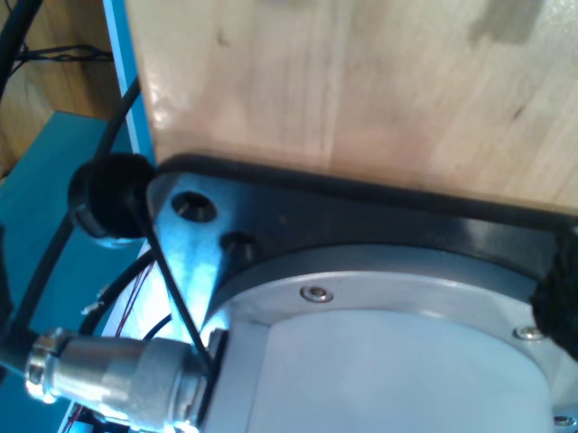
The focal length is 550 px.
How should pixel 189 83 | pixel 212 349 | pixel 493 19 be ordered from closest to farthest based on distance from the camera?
pixel 493 19 → pixel 189 83 → pixel 212 349

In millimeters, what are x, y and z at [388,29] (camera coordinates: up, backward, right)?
(36, -103, 19)

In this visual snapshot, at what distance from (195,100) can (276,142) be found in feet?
0.068

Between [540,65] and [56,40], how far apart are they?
129.9 cm

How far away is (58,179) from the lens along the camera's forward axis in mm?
1262

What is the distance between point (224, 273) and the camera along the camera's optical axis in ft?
0.519

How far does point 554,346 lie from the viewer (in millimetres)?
142

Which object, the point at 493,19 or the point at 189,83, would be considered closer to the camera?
the point at 493,19

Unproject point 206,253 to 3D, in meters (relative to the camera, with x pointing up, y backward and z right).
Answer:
(-0.010, -0.159, -0.023)

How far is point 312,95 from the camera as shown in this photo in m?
0.117

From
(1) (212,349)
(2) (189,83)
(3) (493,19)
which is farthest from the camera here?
(1) (212,349)

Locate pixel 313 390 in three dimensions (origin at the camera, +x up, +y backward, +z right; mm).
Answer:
(-39, -126, 6)

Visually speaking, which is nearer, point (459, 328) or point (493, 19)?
point (493, 19)

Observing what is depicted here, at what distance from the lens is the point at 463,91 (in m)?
0.110

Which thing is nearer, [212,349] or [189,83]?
[189,83]

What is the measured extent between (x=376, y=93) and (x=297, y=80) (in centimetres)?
1.7

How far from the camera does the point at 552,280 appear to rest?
134mm

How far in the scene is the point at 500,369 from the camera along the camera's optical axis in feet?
0.434

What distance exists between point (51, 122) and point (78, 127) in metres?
0.076

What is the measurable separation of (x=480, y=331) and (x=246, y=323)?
62 mm

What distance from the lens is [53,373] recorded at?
0.487 ft

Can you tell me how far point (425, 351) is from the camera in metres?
0.128
